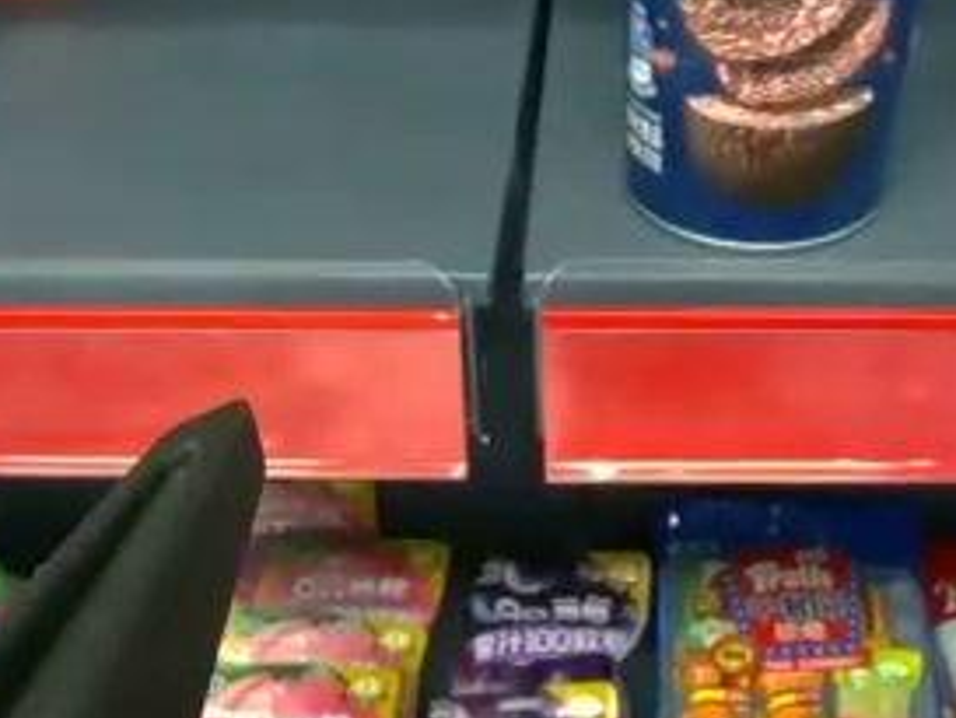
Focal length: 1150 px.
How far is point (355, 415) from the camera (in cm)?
26.7
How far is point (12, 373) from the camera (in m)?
0.270
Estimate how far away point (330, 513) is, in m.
0.729
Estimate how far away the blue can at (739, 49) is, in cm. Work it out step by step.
Physical span ~ 6.0 cm
Edge pixels: (628, 49), (908, 49)
Span in the image = 908 - 628 = 280 px
Depth = focal length * physical span / span in the image = 1150 * 6.0 / 280 = 24.6 cm
